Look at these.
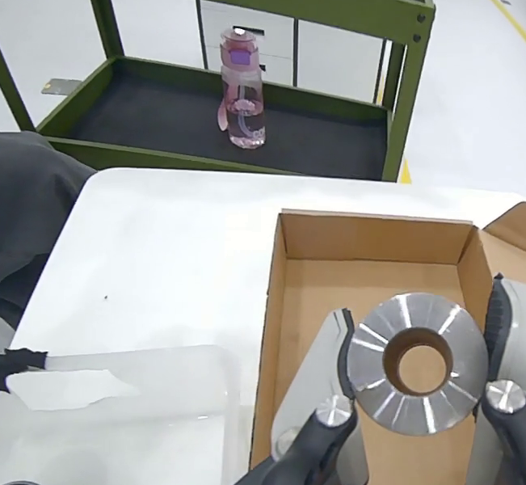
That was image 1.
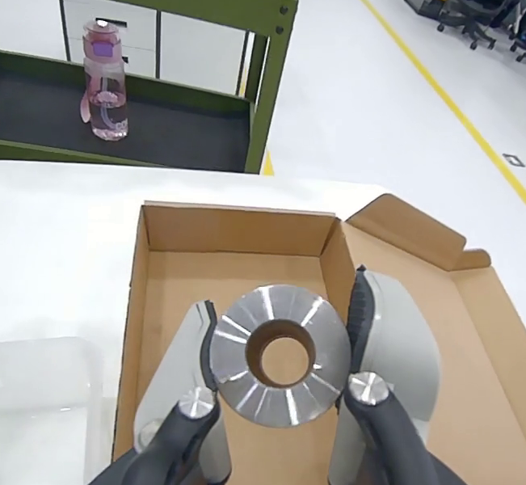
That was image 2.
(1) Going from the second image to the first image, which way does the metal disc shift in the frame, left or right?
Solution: Right.
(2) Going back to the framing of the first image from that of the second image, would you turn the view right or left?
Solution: Left.
